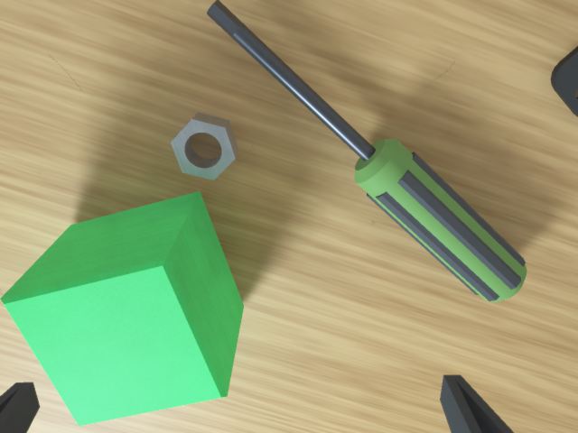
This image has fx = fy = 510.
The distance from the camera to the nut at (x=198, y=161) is 177 millimetres.
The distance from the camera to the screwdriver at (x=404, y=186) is 163 millimetres.
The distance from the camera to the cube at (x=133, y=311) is 148 millimetres.
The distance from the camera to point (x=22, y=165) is 186 millimetres.
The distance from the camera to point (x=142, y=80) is 172 millimetres.
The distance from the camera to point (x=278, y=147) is 180 millimetres.
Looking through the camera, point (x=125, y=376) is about 158 millimetres away.
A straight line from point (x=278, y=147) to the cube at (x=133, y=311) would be 74 millimetres long.
